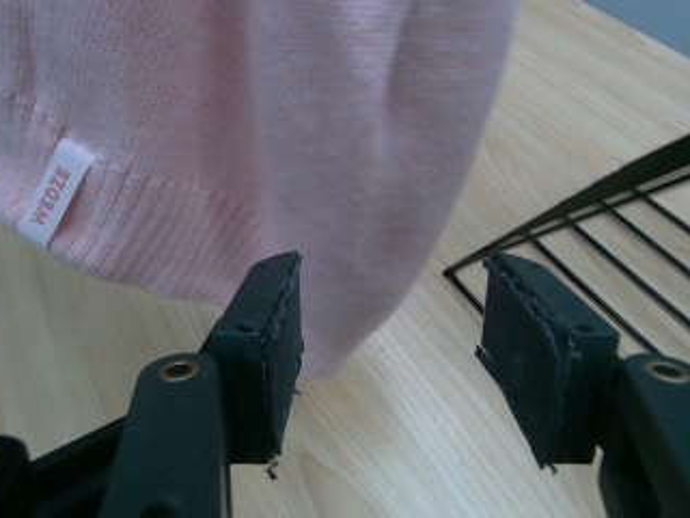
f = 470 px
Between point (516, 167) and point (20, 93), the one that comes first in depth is point (20, 93).
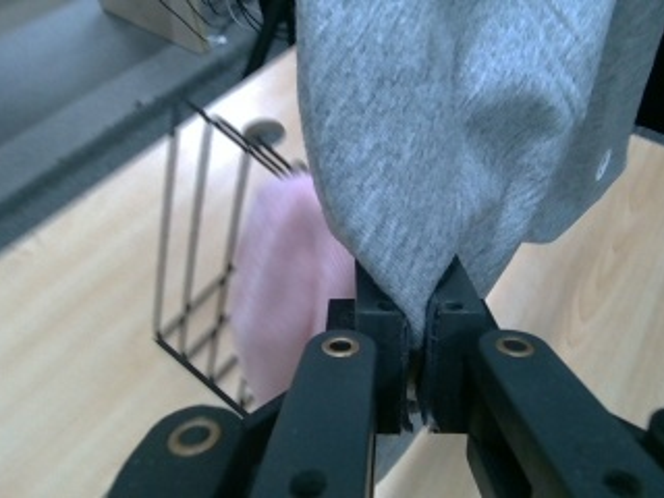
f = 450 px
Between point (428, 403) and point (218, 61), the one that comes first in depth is point (428, 403).
